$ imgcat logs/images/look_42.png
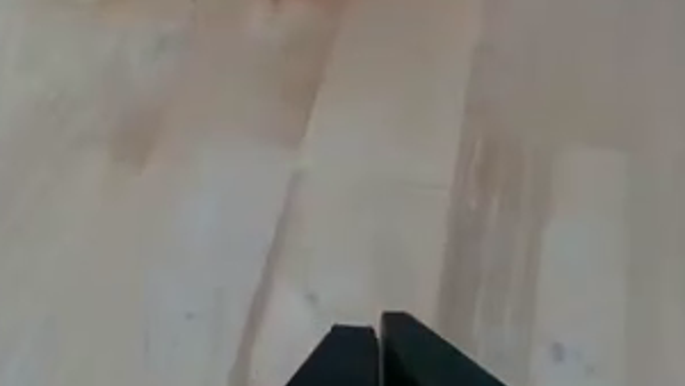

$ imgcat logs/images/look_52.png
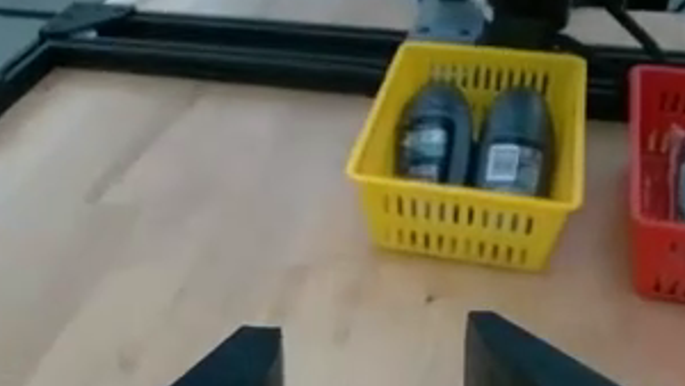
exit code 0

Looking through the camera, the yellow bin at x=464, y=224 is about thirty-eight centimetres away.
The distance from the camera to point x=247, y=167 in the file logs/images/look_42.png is twenty-three centimetres.
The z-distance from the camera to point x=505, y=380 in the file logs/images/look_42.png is eighteen centimetres.
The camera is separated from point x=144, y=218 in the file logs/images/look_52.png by forty-four centimetres.
